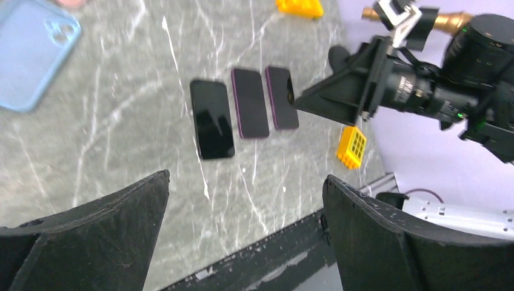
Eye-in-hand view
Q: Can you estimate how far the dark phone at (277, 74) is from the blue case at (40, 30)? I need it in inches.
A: The real-world distance between the blue case at (40, 30) and the dark phone at (277, 74) is approximately 16.4 inches.
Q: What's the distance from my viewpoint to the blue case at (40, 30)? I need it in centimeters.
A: The blue case at (40, 30) has a depth from the camera of 34.5 centimeters.
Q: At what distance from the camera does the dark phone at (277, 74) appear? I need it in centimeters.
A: Measured from the camera, the dark phone at (277, 74) is 59.0 centimeters away.
